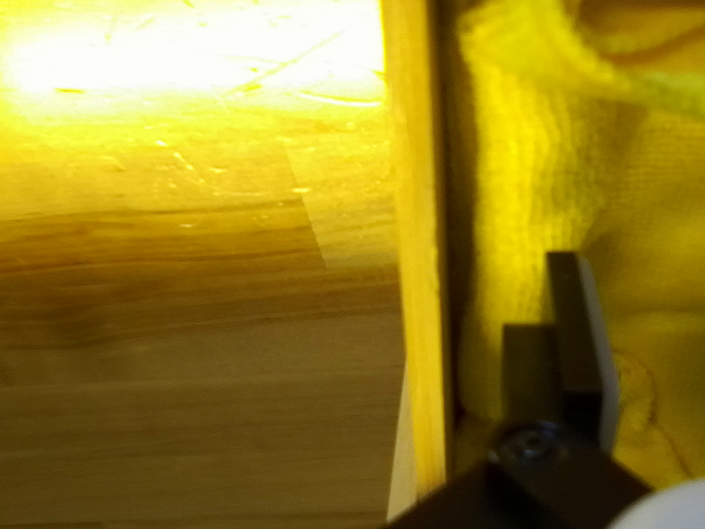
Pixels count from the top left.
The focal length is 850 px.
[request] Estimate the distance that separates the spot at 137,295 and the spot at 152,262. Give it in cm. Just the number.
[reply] 1.7
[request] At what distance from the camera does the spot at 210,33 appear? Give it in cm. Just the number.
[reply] 20.3
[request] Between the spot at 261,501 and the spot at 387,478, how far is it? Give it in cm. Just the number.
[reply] 5.7
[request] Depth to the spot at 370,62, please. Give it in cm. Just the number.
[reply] 20.2
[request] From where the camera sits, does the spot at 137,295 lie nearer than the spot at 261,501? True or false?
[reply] true
